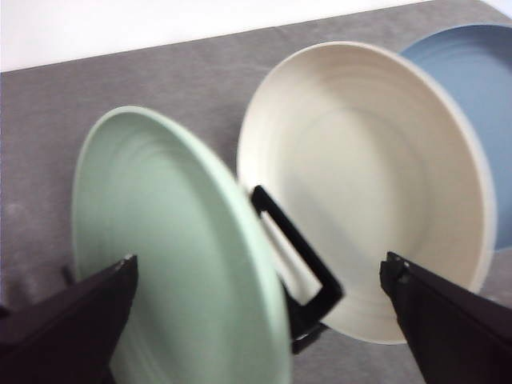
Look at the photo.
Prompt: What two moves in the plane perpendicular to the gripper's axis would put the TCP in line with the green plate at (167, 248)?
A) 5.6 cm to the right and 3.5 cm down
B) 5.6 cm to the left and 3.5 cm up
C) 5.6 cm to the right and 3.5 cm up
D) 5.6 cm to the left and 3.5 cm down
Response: D

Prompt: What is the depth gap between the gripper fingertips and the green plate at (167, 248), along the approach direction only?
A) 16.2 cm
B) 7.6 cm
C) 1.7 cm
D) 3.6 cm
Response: B

